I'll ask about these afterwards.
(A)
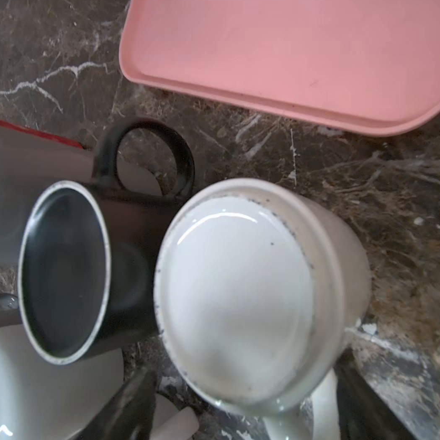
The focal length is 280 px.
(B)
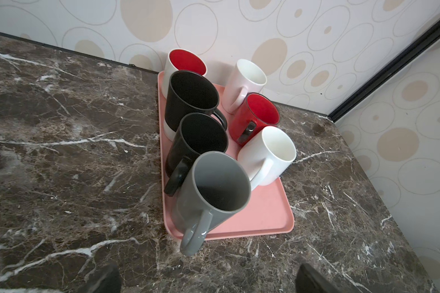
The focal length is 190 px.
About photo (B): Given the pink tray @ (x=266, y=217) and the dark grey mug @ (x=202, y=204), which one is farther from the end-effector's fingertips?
the pink tray

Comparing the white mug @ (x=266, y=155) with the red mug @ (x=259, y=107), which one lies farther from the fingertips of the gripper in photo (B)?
the red mug

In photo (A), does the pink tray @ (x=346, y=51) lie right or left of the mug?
right

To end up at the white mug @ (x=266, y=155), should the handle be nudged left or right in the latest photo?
right

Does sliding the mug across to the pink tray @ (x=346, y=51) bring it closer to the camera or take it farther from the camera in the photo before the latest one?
farther

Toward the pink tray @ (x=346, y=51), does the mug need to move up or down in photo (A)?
up

